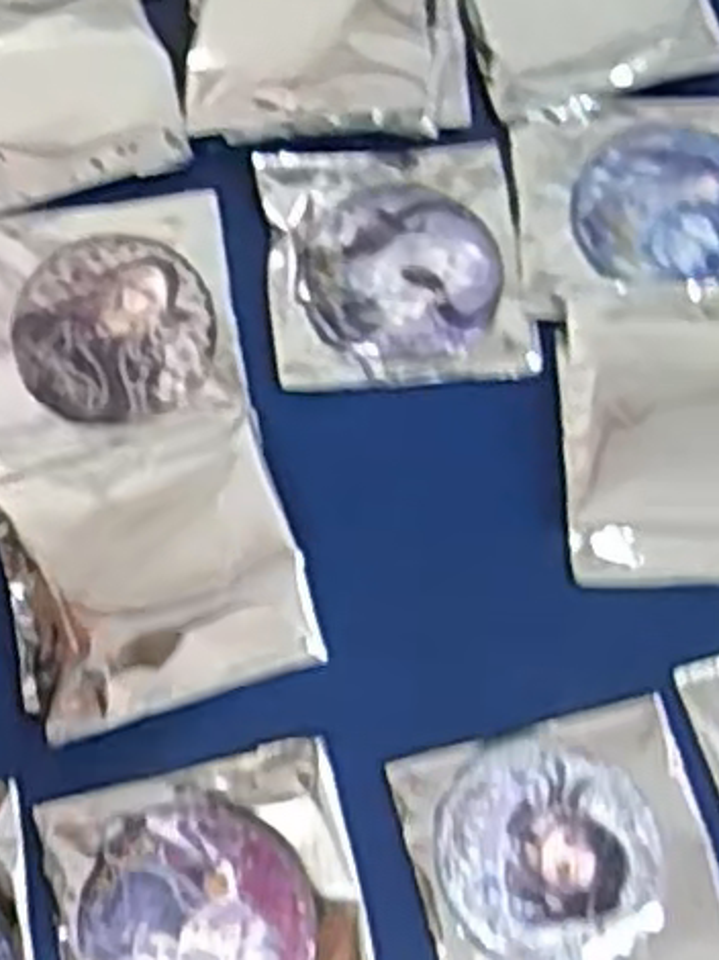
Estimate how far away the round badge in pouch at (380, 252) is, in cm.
48.4
